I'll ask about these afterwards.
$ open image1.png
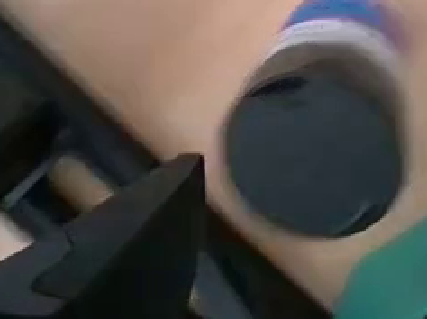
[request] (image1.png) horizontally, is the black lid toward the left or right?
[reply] Right.
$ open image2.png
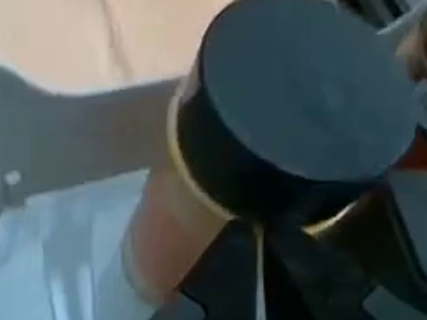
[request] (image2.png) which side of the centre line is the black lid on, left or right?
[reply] Right.
